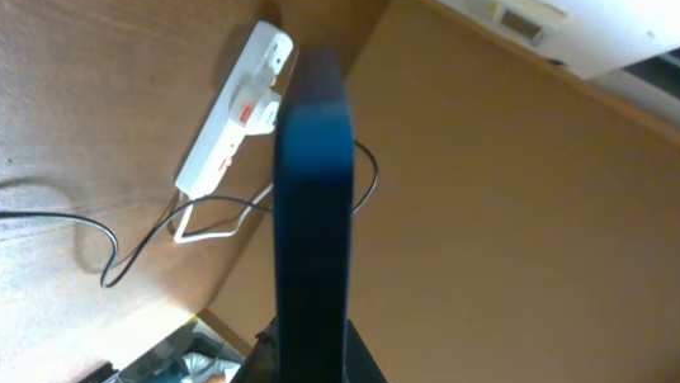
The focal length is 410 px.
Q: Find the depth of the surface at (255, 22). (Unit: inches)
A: about 16.1 inches
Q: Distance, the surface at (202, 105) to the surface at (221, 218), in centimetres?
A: about 28.5 centimetres
